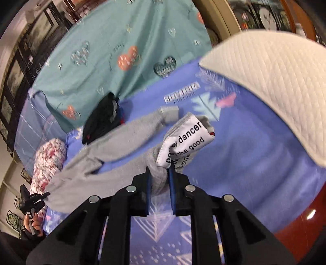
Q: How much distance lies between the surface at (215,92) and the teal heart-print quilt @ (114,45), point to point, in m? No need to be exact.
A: Estimated: 0.60 meters.
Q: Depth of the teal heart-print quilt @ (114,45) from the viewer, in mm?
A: Somewhere near 547 millimeters.
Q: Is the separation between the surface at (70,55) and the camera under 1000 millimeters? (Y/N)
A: Y
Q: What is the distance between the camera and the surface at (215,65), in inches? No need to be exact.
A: Its depth is about 16 inches.
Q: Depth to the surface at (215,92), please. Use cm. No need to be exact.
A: 42 centimeters or so.
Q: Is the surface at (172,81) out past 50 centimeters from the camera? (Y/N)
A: Y
